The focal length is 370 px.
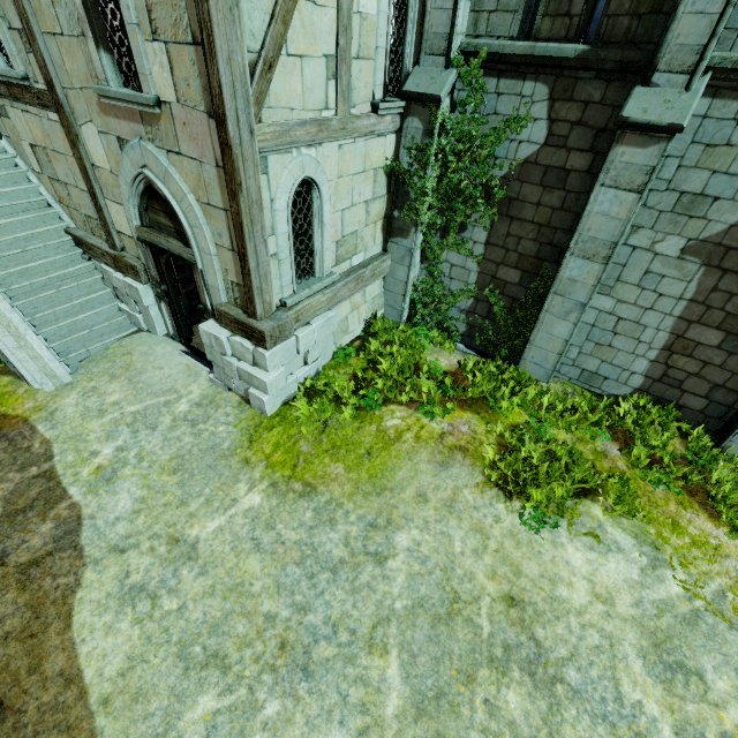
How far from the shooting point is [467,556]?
5.35 m

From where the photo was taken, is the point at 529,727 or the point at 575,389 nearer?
the point at 529,727

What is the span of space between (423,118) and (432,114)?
0.21m

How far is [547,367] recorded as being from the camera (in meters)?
7.82

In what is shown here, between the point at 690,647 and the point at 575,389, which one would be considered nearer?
the point at 690,647

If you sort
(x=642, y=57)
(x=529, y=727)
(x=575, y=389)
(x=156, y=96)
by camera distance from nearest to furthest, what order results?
(x=529, y=727)
(x=156, y=96)
(x=642, y=57)
(x=575, y=389)

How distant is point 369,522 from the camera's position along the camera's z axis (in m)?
5.69

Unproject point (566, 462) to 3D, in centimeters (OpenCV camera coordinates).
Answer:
(335, 159, 625)

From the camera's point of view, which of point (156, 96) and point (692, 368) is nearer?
point (156, 96)

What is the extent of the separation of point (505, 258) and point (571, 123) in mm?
2449

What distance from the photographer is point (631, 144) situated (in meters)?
5.55

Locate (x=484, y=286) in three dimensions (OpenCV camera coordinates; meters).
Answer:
(2.61, -1.86, 8.30)

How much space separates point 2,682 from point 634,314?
10.5m

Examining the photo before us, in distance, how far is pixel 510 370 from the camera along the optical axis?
8.03 metres

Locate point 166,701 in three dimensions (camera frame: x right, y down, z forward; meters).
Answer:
(-2.20, 3.62, 4.02)

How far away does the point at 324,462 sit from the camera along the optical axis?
6.41 meters

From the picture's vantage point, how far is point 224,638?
4.48 m

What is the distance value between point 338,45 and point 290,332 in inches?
170

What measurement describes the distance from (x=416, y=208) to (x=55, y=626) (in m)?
8.79

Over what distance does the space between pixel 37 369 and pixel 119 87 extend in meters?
5.45

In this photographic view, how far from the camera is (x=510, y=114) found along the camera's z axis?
6.68 m

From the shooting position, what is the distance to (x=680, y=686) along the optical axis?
4.23m

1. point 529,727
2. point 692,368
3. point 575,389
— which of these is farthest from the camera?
point 575,389
